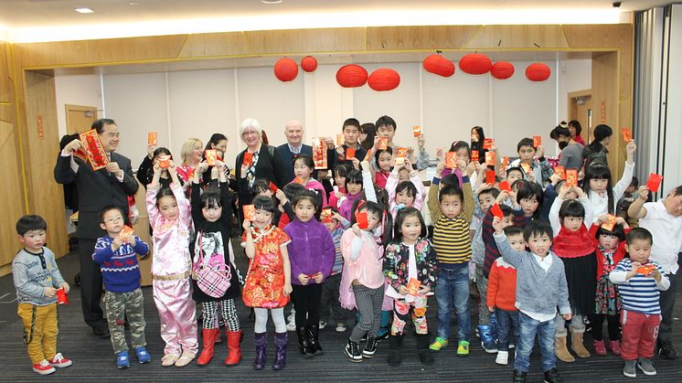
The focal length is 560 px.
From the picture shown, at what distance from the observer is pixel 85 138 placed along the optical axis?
3844 millimetres

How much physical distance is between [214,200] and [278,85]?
631cm

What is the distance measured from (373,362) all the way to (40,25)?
218 inches

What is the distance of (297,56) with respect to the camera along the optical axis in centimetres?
649

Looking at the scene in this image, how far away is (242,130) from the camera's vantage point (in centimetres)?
432

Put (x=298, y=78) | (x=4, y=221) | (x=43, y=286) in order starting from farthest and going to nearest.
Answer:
(x=298, y=78), (x=4, y=221), (x=43, y=286)

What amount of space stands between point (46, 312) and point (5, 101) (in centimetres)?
381

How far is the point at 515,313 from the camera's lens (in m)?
3.34

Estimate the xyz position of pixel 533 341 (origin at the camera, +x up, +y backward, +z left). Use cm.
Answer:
(-86, -322, -110)

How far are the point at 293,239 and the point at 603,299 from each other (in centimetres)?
197

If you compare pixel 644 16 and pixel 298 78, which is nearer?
pixel 644 16

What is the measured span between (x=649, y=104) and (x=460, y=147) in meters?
3.06

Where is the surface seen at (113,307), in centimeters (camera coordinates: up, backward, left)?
(-73, -354, 143)

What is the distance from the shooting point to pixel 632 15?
6449 mm

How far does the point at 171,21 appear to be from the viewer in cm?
654

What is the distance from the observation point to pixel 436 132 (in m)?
9.54

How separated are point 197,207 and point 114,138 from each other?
3.30 feet

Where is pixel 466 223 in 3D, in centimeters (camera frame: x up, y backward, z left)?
(-21, -366, -82)

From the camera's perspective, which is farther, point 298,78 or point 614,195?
point 298,78

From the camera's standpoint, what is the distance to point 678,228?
3.50 metres

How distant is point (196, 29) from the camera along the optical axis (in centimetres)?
675

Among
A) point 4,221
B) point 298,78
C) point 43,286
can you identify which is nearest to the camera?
point 43,286
